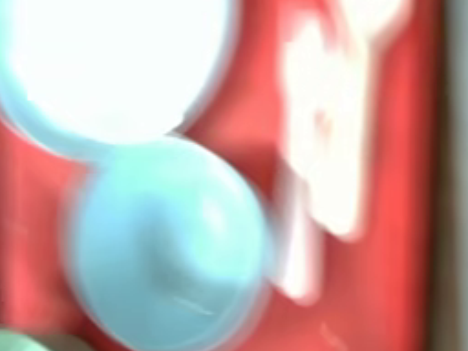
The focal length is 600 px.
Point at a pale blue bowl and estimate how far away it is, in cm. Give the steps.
Pixel: (167, 225)
Edges: (76, 203), (264, 297)
Apparent size = √((264 − 76)² + (297 − 203)²) = 210 px
Physical size ≈ 11.8 cm
Depth = focal length × physical size / apparent size = 600 × 11.8 / 210 = 33.7 cm
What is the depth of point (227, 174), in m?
0.343
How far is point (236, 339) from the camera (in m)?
0.353
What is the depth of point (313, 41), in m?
0.324
